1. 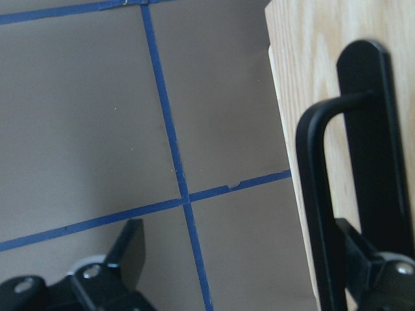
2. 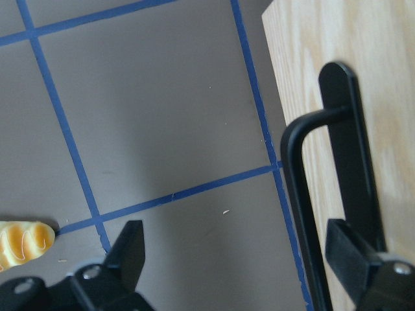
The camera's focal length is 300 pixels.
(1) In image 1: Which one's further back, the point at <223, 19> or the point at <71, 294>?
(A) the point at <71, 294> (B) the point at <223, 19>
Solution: B
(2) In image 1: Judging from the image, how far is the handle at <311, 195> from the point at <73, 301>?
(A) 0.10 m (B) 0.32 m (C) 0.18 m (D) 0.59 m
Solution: A
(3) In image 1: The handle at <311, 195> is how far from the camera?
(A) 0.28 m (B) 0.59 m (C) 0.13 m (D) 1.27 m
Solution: C
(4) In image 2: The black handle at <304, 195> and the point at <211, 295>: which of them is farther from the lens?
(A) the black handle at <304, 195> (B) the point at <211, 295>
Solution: B
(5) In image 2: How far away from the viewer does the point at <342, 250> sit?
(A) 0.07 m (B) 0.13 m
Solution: B
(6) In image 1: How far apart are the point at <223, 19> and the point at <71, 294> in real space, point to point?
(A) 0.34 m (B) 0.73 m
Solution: A
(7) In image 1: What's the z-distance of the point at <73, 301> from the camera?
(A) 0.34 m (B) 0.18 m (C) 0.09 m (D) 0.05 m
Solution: C
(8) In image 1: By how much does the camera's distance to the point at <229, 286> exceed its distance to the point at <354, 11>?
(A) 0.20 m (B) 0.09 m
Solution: A
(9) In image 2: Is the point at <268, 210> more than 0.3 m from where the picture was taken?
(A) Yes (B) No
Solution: A
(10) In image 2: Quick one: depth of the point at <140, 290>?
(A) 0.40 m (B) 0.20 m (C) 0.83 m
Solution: A
